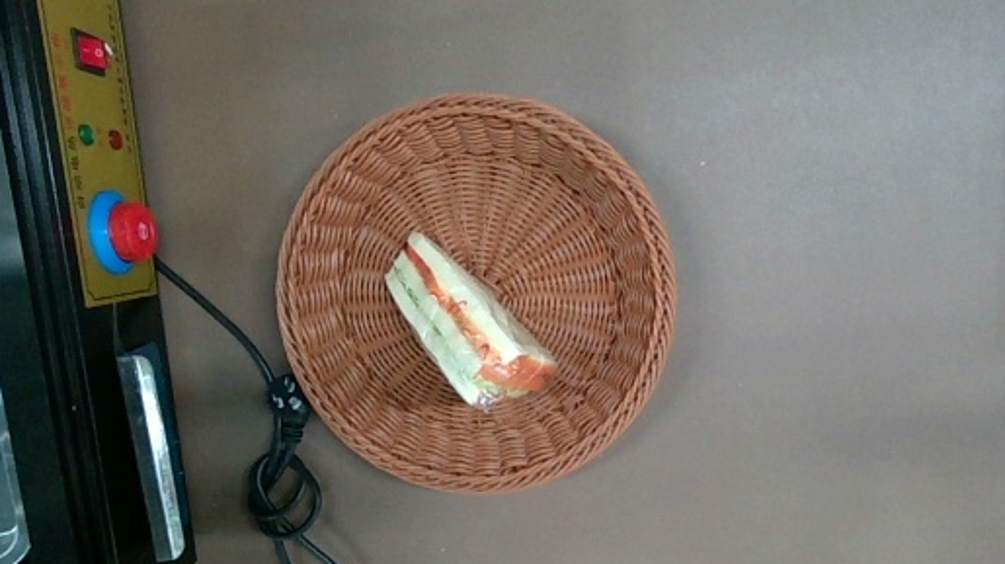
> For the basket, is its width over 10 cm? (Y/N)
Y
> distance camera the basket
Give it in centimetres.
57.8
